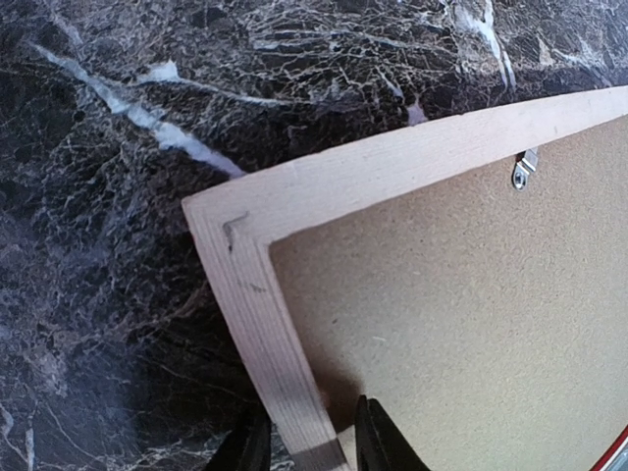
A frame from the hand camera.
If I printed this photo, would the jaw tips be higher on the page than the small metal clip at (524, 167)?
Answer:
No.
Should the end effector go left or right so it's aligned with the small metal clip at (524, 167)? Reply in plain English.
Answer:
Measured against the claw, the small metal clip at (524, 167) lies right.
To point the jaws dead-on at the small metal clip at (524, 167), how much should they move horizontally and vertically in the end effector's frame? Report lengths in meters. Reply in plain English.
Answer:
The alignment correction needed for the small metal clip at (524, 167) in the end effector's frame is 0.078 meters to the right and 0.068 meters up.
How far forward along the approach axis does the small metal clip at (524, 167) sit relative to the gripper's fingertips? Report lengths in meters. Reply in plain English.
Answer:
The small metal clip at (524, 167) lies ahead of the gripper tips, along the gripper axis, by 0.044 meters.
